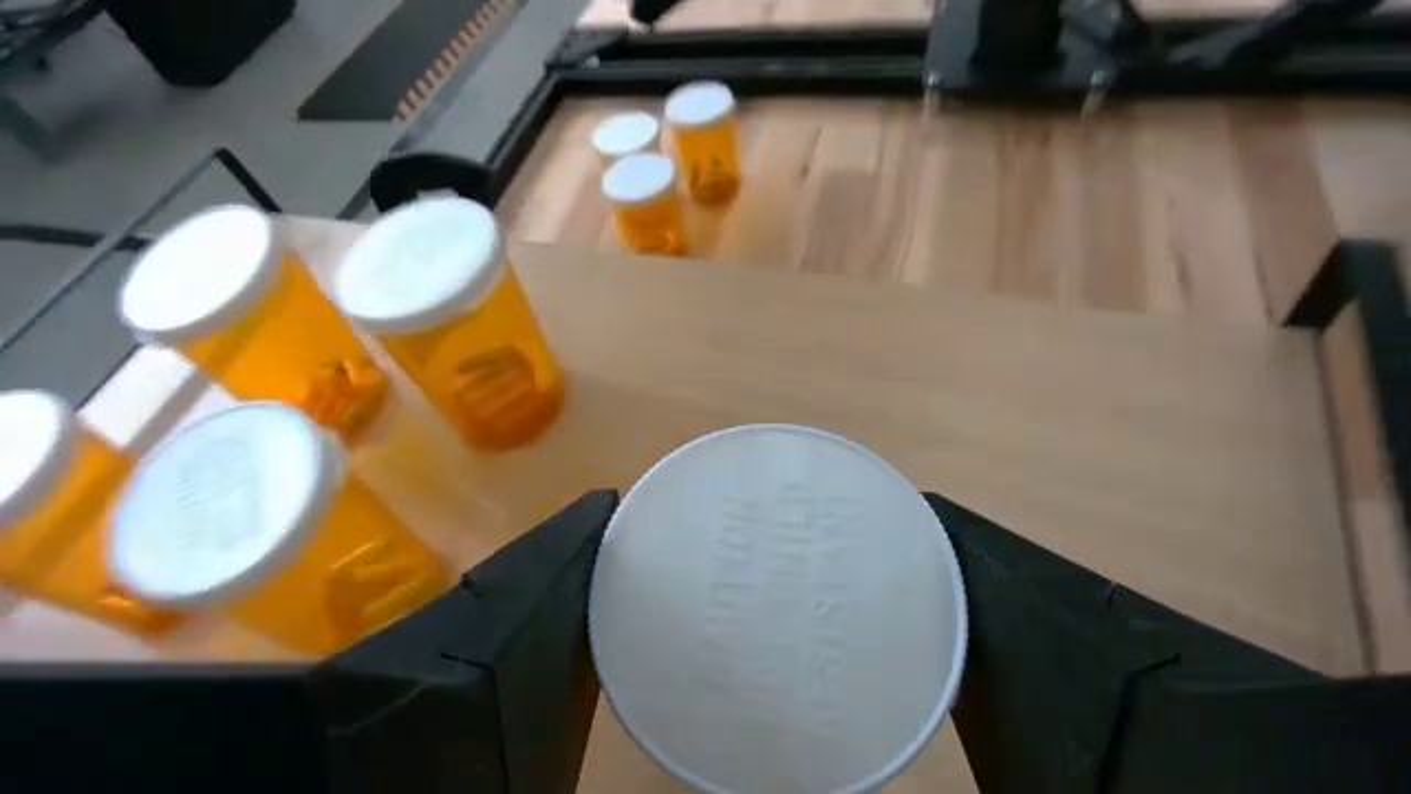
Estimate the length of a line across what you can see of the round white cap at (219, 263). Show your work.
Real span ≈ 4.4 cm
Endpoints: (128, 324), (273, 228)
Span in the image = √((273 − 128)² + (324 − 228)²) = 174 px
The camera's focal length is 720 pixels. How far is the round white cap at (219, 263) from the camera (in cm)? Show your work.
Depth = focal length × real span ÷ span in the image = 720 × 4.4 ÷ 174 = 18.2 cm
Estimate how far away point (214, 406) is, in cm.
25.7
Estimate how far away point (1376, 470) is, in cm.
15.5
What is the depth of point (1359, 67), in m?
0.451
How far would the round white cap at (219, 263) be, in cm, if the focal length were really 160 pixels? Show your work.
Depth = focal length × real span ÷ span in the image = 160 × 4.4 ÷ 174 = 4.0 cm
